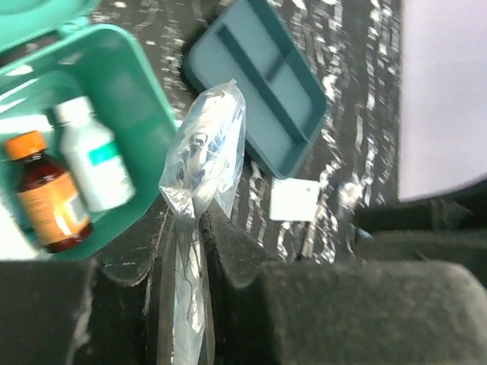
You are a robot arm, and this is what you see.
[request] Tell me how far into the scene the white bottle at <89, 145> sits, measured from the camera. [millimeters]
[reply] That's 308 mm.
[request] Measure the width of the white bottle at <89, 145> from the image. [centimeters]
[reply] 4 cm or so.
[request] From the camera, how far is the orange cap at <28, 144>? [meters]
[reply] Approximately 0.29 m.
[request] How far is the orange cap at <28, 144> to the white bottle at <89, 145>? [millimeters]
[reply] Roughly 47 mm in a straight line.
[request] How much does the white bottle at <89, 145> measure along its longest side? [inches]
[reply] 4 in or so.
